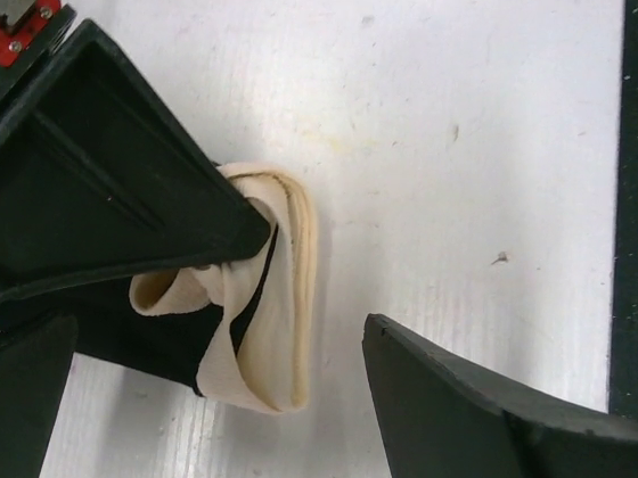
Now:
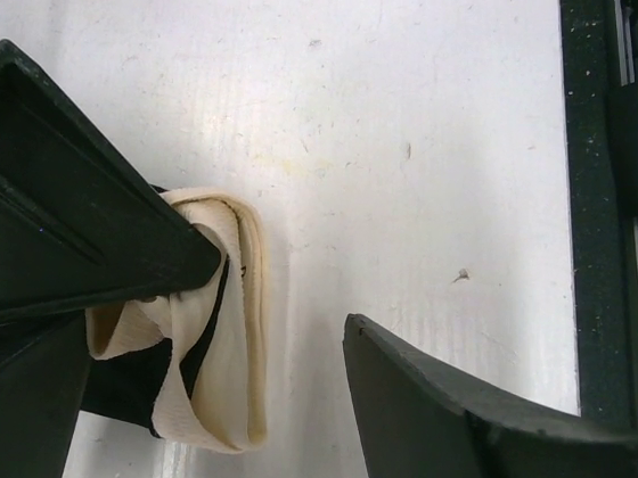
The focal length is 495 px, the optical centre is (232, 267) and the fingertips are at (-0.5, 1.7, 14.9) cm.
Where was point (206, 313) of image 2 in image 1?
[254, 283]
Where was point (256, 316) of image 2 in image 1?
[302, 288]
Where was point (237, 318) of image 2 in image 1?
[285, 289]
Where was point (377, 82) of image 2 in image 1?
[428, 62]
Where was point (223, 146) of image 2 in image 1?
[272, 121]
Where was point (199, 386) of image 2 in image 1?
[245, 351]
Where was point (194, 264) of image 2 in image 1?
[246, 236]
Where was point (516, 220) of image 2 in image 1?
[560, 205]
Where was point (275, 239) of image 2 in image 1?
[320, 215]
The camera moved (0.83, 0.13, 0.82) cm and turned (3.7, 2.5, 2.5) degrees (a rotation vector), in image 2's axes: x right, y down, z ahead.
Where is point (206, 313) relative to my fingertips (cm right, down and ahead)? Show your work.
In image 1: (254, 283)
Lens distortion: small
Corrected for the turn = (254, 283) rotated by (-3.7, -2.5, -2.5) degrees = (234, 315)
Parallax in x = 234 − 206 = 28 px
Pixels from centre = 234 − 232 = 2 px
Depth = (focal length × move right − pixels from centre × move ahead) / parallax = (495 × 0.83 − 2 × 0.82) / 28 = (410.85 − 1.64) / 28 = 409.21 / 28 = 14.6 cm
Right of the camera = (x − centre x) × depth / focal length = (206 − 232) × 14.6 / 495 = -0.8 cm
Down from the camera = (y − centre y) × depth / focal length = (313 − 267) × 14.6 / 495 = 1.4 cm
Offset = (right, down, depth) − fingertips = (-0.8, 1.4, 14.6) − (-0.5, 1.7, 14.9) = (-0.3, -0.3, -0.3) cm
If I closed now, would that point be between the fingertips? yes
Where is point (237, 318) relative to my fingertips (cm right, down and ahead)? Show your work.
In image 1: (285, 289)
Lens distortion: small
Corrected for the turn = (285, 289) rotated by (-3.7, -2.5, -2.5) degrees = (265, 319)
Parallax in x = 265 − 237 = 28 px
Pixels from centre = 265 − 232 = 33 px
Depth = (focal length × move right − pixels from centre × move ahead) / parallax = (495 × 0.83 − 33 × 0.82) / 28 = (410.85 − 27.06) / 28 = 383.79 / 28 = 13.7 cm
Right of the camera = (x − centre x) × depth / focal length = (237 − 232) × 13.7 / 495 = 0.1 cm
Down from the camera = (y − centre y) × depth / focal length = (318 − 267) × 13.7 / 495 = 1.4 cm
Offset = (right, down, depth) − fingertips = (0.1, 1.4, 13.7) − (-0.5, 1.7, 14.9) = (0.6, -0.3, -1.2) cm
If I closed now, would that point be between the fingertips? maybe
